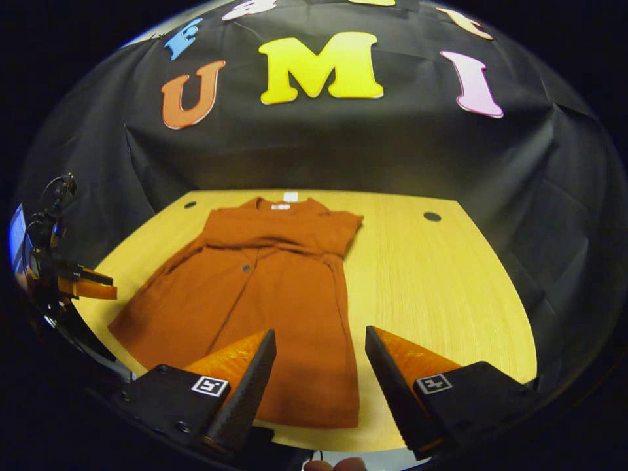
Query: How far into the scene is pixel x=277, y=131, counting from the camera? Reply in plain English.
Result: In this image, the depth of pixel x=277, y=131 is roughly 0.574 meters.
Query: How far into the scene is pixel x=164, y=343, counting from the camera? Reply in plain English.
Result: In this image, the depth of pixel x=164, y=343 is roughly 0.224 meters.
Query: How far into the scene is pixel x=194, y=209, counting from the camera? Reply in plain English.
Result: In this image, the depth of pixel x=194, y=209 is roughly 0.666 meters.
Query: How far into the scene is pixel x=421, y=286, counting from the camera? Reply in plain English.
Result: In this image, the depth of pixel x=421, y=286 is roughly 0.328 meters.
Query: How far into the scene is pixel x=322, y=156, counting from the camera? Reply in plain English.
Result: In this image, the depth of pixel x=322, y=156 is roughly 0.619 meters.
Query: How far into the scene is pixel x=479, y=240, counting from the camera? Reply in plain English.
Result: In this image, the depth of pixel x=479, y=240 is roughly 0.420 meters.
